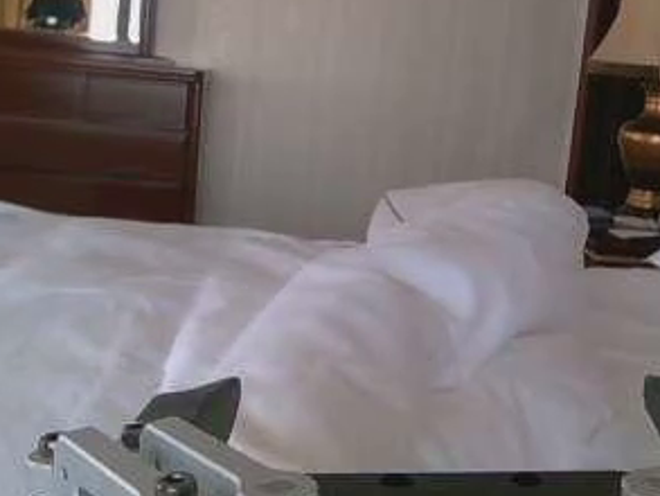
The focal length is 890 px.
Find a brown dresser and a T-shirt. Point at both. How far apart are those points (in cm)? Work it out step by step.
Brown dresser: at (48, 129), depth: about 306.2 cm
T-shirt: at (55, 10), depth: about 343.1 cm
Offset in the image plane: about 50.6 cm
Depth offset = 343.1 - 306.2 = 36.9 cm
Straight-line distance = sqrt(offset in the image plane^2 + depth offset^2) = sqrt(50.6^2 + 36.9^2) = 62.6 cm
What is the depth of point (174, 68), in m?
3.164
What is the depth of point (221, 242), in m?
1.623
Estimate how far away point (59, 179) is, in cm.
308.7
